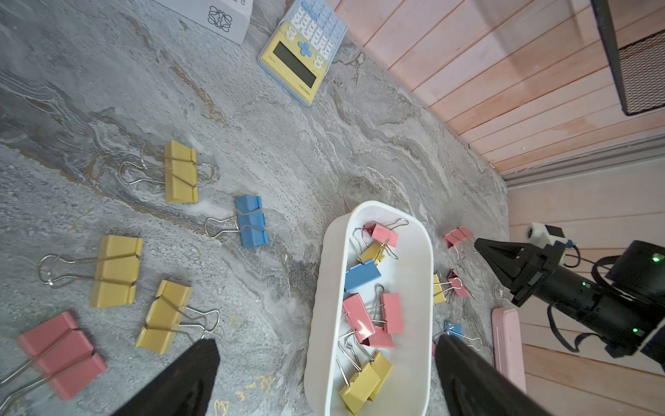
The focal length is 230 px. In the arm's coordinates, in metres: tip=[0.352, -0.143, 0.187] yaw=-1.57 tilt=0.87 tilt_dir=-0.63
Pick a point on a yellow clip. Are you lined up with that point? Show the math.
Yellow clip: pixel (181, 178)
Where the gripper would land if it went straight down: (228, 297)
Error right in the picture ~ -0.053 m
Error up in the picture ~ 0.100 m
Picture right, in the arm's axes = (cos(yaw), sin(yaw)) = (cos(-1.57), sin(-1.57)) = (0.001, -1.000)
Picture up, in the arm's axes = (-sin(yaw), cos(yaw)) = (1.000, 0.001)
Move = error right * picture right + error up * picture up = -0.053 * (0.001, -1.000) + 0.100 * (1.000, 0.001) = (0.100, 0.053) m
Goal = tip + move = (0.352, -0.143) + (0.100, 0.053) = (0.452, -0.090) m
Length of the move = sqrt(0.100**2 + 0.053**2) = 0.113 m
Lined up (within 0.02 m)? 0.113 >= 0.02, so no
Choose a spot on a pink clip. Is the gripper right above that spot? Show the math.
Pink clip: pixel (354, 309)
Where the gripper would land if it went straight down: (228, 297)
Error right in the picture ~ 0.149 m
Error up in the picture ~ -0.024 m
Picture right, in the arm's axes = (cos(yaw), sin(yaw)) = (cos(-1.57), sin(-1.57)) = (0.001, -1.000)
Picture up, in the arm's axes = (-sin(yaw), cos(yaw)) = (1.000, 0.001)
Move = error right * picture right + error up * picture up = 0.149 * (0.001, -1.000) + (-0.024) * (1.000, 0.001) = (-0.024, -0.149) m
Goal = tip + move = (0.352, -0.143) + (-0.024, -0.149) = (0.328, -0.292) m
Length of the move = sqrt((-0.024)**2 + (-0.149)**2) = 0.151 m
Lined up (within 0.02 m)? 0.151 >= 0.02, so no
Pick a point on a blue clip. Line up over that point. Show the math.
Blue clip: pixel (361, 273)
Where the gripper would land if it went straight down: (228, 297)
Error right in the picture ~ 0.156 m
Error up in the picture ~ 0.018 m
Picture right, in the arm's axes = (cos(yaw), sin(yaw)) = (cos(-1.57), sin(-1.57)) = (0.001, -1.000)
Picture up, in the arm's axes = (-sin(yaw), cos(yaw)) = (1.000, 0.001)
Move = error right * picture right + error up * picture up = 0.156 * (0.001, -1.000) + 0.018 * (1.000, 0.001) = (0.018, -0.156) m
Goal = tip + move = (0.352, -0.143) + (0.018, -0.156) = (0.370, -0.299) m
Length of the move = sqrt(0.018**2 + (-0.156)**2) = 0.157 m
Lined up to begin with (within 0.02 m)? 0.157 >= 0.02, so no
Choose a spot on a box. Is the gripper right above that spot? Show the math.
Box: pixel (222, 16)
Where the gripper would land if it went straight down: (228, 297)
Error right in the picture ~ -0.034 m
Error up in the picture ~ 0.265 m
Picture right, in the arm's axes = (cos(yaw), sin(yaw)) = (cos(-1.57), sin(-1.57)) = (0.001, -1.000)
Picture up, in the arm's axes = (-sin(yaw), cos(yaw)) = (1.000, 0.001)
Move = error right * picture right + error up * picture up = -0.034 * (0.001, -1.000) + 0.265 * (1.000, 0.001) = (0.265, 0.034) m
Goal = tip + move = (0.352, -0.143) + (0.265, 0.034) = (0.617, -0.109) m
Length of the move = sqrt(0.265**2 + 0.034**2) = 0.267 m
Lined up (within 0.02 m)? 0.267 >= 0.02, so no
